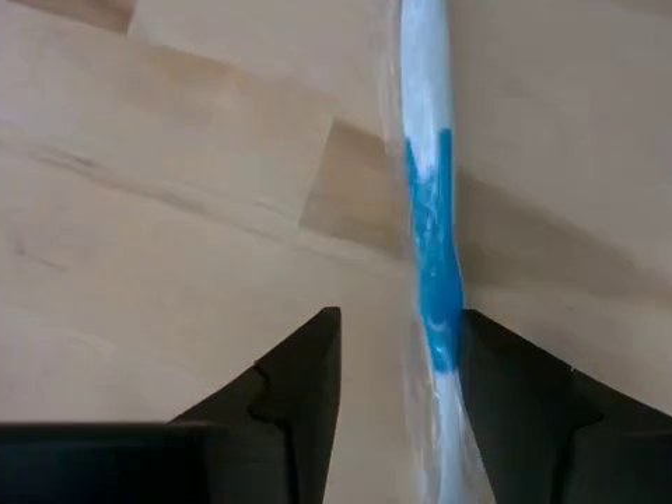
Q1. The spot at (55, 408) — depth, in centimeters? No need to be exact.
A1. Roughly 15 centimeters from the viewpoint.

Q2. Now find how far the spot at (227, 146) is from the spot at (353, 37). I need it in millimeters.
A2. I'd say 49 millimeters.

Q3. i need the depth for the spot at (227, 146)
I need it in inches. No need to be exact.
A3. Somewhere near 5 inches.

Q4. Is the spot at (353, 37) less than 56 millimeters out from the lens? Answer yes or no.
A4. no

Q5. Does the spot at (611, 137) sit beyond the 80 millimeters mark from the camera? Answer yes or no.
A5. yes

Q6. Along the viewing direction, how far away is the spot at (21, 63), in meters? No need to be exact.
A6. Roughly 0.15 meters from the viewpoint.

